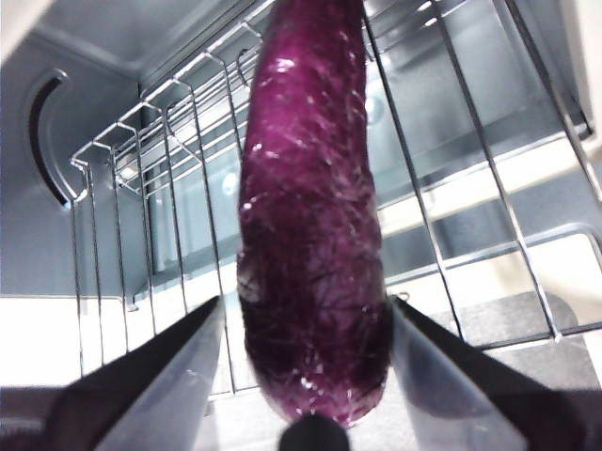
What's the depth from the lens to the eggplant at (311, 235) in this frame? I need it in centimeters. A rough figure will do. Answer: The depth is 11 centimeters.
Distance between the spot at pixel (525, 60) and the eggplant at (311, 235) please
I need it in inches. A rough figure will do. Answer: Roughly 6 inches.
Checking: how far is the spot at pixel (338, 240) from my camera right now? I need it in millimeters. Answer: The depth is 109 millimeters.
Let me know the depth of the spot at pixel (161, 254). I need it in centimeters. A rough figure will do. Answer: I'd estimate 29 centimeters.
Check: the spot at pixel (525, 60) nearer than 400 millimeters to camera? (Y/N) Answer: Y
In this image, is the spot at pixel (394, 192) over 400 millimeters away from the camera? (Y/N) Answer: N
